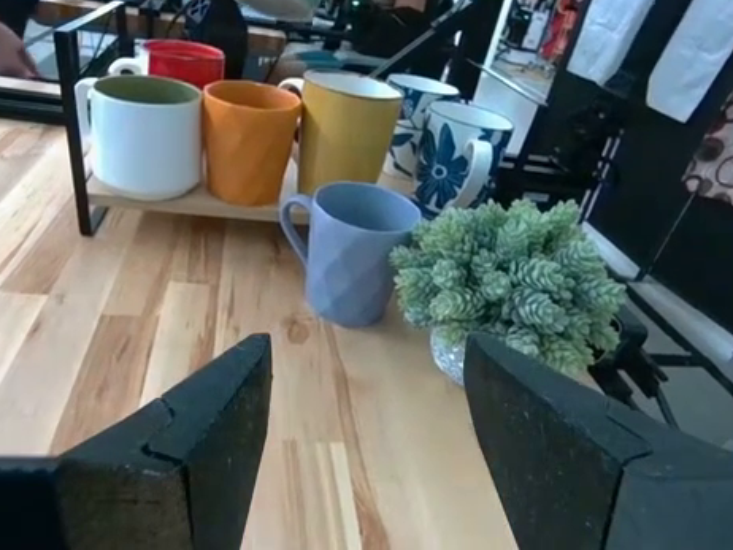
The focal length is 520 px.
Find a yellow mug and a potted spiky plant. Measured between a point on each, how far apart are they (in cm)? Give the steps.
Yellow mug: at (351, 103), depth ≈ 44.2 cm
Potted spiky plant: at (500, 267), depth ≈ 33.8 cm
Offset in the image plane ≈ 17.0 cm
Depth offset = 44.2 - 33.8 = 10.4 cm
Total distance = √(offset in the image plane² + depth offset²) = √(17.0² + 10.4²) = 19.9 cm
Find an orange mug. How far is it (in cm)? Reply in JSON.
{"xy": [249, 111], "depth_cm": 43.7}
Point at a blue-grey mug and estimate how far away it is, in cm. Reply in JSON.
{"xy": [337, 262], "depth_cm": 40.6}
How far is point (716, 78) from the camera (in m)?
2.12
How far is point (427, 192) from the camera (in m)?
0.52
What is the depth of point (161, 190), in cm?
46.6
